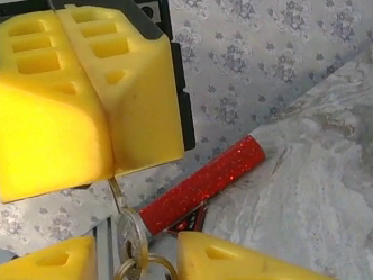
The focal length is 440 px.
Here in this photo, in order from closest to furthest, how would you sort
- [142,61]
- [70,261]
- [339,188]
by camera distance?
[70,261] → [142,61] → [339,188]

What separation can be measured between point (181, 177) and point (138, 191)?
0.077m

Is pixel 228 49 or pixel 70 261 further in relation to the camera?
pixel 228 49

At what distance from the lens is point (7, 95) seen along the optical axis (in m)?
0.093

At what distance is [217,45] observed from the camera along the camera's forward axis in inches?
27.62

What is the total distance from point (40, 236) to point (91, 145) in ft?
2.368

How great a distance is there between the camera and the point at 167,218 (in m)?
0.601

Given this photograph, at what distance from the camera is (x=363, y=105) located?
1.911 feet

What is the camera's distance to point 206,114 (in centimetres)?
73.6

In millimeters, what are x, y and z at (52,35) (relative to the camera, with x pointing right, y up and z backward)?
(-36, 28, -114)

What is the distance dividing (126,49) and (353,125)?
50.1cm

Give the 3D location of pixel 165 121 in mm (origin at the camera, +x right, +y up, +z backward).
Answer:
(-5, 5, -108)

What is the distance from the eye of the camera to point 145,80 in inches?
3.90

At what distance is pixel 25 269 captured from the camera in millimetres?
75

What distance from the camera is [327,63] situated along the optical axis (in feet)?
2.455

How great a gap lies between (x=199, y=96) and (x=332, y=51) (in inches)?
9.18

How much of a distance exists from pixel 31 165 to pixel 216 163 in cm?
52.0

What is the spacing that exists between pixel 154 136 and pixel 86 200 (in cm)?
67.4

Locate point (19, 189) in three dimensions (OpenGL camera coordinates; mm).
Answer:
(-39, -12, -101)

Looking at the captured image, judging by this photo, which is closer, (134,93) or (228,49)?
(134,93)

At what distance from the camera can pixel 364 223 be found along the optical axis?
1.436ft

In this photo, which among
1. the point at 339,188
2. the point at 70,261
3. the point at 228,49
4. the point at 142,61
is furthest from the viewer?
the point at 228,49
